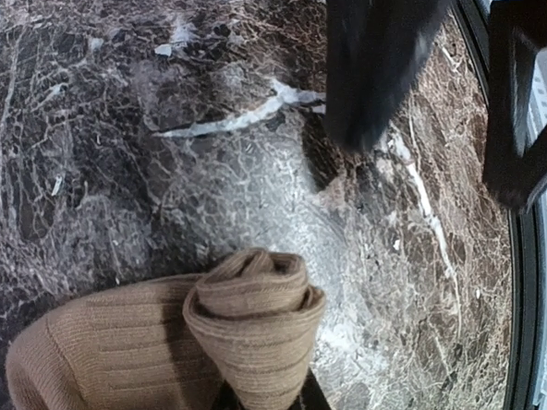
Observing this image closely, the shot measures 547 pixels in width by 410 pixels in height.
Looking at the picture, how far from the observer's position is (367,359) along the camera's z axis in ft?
0.378

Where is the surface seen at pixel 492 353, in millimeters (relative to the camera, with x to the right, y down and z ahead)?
(137, 92, 149)

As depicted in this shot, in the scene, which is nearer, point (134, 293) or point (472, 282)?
point (134, 293)

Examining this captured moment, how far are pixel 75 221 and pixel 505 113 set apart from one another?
135mm

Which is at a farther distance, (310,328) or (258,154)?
(258,154)

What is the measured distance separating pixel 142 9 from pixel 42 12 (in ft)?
0.129

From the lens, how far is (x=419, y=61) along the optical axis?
42mm

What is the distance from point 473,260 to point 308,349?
0.120 metres

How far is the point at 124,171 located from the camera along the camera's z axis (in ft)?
0.292

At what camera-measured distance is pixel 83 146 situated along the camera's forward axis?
8.5cm

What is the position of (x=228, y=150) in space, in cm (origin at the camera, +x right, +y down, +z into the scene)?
(-1.4, -1.7, 10.1)

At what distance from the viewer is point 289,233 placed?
0.106m

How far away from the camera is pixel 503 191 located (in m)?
0.073

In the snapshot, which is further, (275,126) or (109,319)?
(275,126)

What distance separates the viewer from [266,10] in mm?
109

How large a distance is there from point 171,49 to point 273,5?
0.047 m

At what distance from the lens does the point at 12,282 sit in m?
0.073
